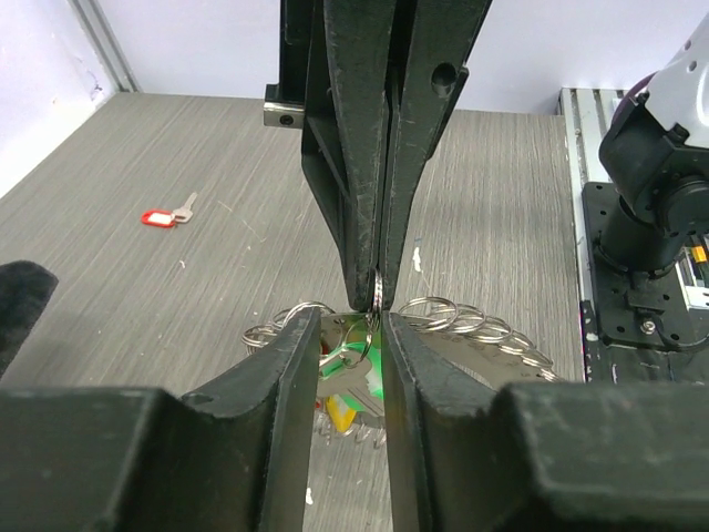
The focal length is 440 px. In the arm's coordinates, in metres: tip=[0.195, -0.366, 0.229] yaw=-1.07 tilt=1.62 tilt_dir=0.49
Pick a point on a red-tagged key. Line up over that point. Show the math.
Red-tagged key: at (161, 218)
Going straight down, the gripper lands at: (350, 330)
Error right in the image ≈ -0.250 m
Error up in the image ≈ 0.295 m
Image right, in the arm's axes = (cos(yaw), sin(yaw)) = (cos(-1.07), sin(-1.07)) = (0.480, -0.877)
Image up, in the arm's axes = (-sin(yaw), cos(yaw)) = (0.877, 0.480)
Move = error right × image right + error up × image up = -0.250 × (0.480, -0.877) + 0.295 × (0.877, 0.480) = (0.139, 0.361) m
Target = tip + move = (0.195, -0.366) + (0.139, 0.361) = (0.334, -0.005) m
Length of the move = √(0.139² + 0.361²) = 0.387 m
Lined up before moving (within 0.02 m)? 0.387 ≥ 0.02, so no
